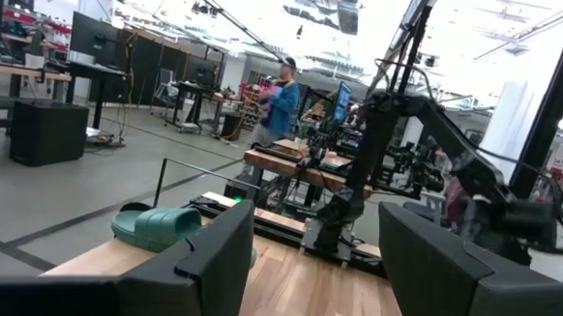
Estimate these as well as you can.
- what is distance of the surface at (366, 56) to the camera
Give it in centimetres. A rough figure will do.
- 489 cm
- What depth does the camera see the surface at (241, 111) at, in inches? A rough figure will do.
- 213 in
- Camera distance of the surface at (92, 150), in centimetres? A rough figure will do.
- 381 cm
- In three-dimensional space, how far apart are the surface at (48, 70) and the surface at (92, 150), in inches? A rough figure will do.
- 40 in
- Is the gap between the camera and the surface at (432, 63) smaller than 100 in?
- no
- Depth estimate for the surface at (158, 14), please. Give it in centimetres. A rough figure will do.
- 532 cm
